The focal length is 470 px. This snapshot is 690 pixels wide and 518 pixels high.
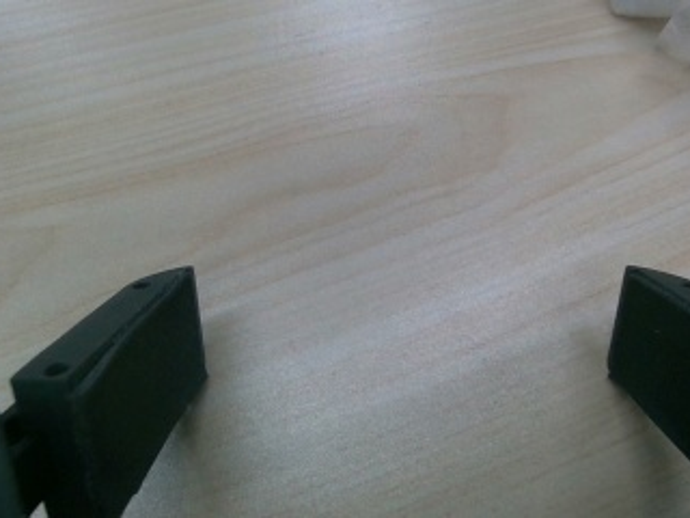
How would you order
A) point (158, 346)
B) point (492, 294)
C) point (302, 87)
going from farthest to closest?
point (302, 87) → point (492, 294) → point (158, 346)

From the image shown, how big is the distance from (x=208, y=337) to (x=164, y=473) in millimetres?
28

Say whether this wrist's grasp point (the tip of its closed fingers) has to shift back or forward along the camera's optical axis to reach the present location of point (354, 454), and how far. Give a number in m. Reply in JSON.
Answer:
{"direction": "back", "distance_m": 0.021}

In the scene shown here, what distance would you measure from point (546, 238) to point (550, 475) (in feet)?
0.176

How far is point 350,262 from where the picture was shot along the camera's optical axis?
0.112m

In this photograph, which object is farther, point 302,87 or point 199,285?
point 302,87

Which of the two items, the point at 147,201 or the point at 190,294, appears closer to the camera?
the point at 190,294

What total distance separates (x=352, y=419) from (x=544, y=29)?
0.135 meters

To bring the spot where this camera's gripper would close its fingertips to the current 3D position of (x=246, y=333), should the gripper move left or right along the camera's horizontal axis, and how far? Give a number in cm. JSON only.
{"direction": "left", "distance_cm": 3.5}

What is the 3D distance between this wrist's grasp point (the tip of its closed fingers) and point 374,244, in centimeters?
1.3

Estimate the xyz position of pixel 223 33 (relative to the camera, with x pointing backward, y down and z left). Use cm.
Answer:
(-15.1, -7.2, 3.9)

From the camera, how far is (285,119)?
0.133m

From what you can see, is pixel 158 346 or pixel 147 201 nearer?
pixel 158 346

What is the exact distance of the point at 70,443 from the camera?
5.7cm

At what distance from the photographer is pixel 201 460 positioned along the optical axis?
0.304 feet

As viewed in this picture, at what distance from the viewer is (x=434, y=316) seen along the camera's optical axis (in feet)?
0.344

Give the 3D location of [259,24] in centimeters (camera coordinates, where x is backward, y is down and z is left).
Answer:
(-15.3, -7.6, 2.8)

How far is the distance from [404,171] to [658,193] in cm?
6.6

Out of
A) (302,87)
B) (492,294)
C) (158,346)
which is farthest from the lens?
(302,87)

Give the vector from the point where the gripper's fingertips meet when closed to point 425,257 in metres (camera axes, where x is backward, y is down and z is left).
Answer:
(0.001, -0.008, -0.006)

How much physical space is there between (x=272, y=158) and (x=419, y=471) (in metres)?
0.085

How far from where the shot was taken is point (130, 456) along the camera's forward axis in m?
0.066

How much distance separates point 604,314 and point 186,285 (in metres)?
0.089

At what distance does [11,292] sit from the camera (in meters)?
0.111

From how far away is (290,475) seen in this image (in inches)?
3.58

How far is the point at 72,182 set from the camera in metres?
0.126

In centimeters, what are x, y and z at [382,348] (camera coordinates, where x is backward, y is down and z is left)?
(-10.2, 1.9, -0.8)
